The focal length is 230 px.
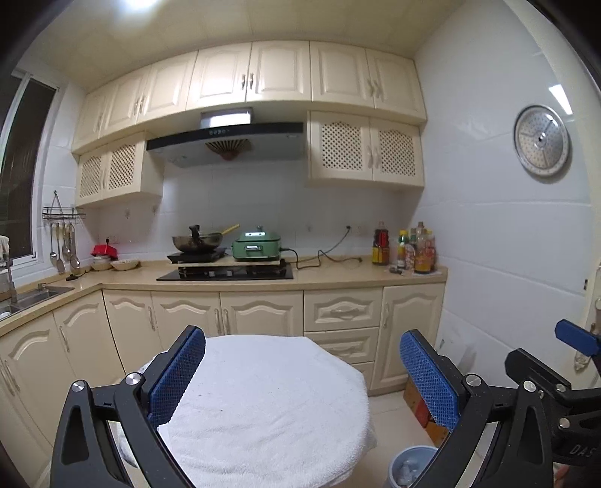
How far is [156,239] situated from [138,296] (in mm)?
544

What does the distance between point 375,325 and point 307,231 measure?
659mm

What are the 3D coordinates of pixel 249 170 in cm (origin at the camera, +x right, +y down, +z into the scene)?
(-29.0, -48.1, 130.6)

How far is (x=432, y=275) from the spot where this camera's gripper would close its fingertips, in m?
1.04

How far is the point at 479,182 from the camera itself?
2.387 feet

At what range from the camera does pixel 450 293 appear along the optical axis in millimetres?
942

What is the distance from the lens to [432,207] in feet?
3.55

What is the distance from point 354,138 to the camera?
1.08 meters

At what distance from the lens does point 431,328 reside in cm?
100.6

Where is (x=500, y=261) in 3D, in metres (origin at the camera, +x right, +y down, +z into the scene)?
(0.754, 0.036, 0.641)

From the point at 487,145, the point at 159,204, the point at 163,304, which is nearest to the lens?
the point at 487,145

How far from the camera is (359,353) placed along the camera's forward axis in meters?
1.00

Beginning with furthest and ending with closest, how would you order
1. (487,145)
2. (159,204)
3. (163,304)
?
(159,204), (163,304), (487,145)

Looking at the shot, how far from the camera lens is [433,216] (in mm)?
1080

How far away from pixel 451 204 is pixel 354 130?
608 mm

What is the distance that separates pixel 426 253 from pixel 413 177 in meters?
0.43

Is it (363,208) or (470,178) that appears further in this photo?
(363,208)

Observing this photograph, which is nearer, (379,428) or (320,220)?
(379,428)

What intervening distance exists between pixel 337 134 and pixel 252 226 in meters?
0.70

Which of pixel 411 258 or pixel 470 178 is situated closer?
pixel 470 178

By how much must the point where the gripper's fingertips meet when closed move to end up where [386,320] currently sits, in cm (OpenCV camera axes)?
(39.3, 27.2, 84.7)

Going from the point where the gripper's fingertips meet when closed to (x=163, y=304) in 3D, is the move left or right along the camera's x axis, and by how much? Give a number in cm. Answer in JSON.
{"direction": "left", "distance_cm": 60.4}

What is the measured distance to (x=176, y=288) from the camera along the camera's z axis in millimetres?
897

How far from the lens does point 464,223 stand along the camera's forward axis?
2.785ft

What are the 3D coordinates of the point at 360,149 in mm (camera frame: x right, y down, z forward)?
(312, -522, 1086)

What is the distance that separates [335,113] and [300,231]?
27.39 inches

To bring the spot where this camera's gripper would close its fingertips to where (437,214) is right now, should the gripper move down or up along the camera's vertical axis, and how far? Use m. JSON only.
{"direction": "up", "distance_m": 0.227}
